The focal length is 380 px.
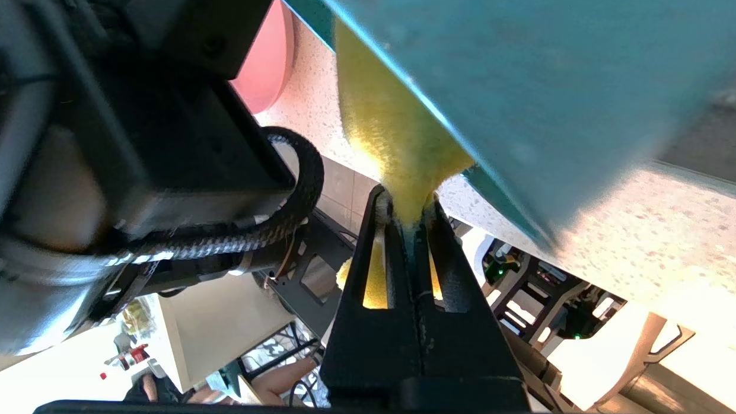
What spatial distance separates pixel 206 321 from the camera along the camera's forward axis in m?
1.797

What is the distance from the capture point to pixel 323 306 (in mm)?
548

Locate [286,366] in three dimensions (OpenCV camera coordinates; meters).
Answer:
(-0.487, 0.949, 2.252)

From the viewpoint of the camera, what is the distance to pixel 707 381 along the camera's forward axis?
95.6cm

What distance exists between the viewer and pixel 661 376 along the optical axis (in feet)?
3.348

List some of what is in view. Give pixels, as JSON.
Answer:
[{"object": "soft yellow sponge", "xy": [394, 138]}]

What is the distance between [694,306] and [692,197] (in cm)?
8.0

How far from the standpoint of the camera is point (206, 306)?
6.008ft

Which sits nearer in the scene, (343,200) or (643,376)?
(643,376)

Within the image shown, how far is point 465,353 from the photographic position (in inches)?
2.87

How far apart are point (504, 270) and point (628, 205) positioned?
876 mm

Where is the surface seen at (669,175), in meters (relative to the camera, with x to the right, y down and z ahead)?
(0.193, -0.020, 0.245)

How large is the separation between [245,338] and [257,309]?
17.2cm

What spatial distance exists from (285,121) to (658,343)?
102.8cm

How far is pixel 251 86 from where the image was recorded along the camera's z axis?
49.7 cm

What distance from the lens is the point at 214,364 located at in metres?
1.727

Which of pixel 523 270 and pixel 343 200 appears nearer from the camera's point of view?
pixel 523 270

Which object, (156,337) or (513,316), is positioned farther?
(156,337)
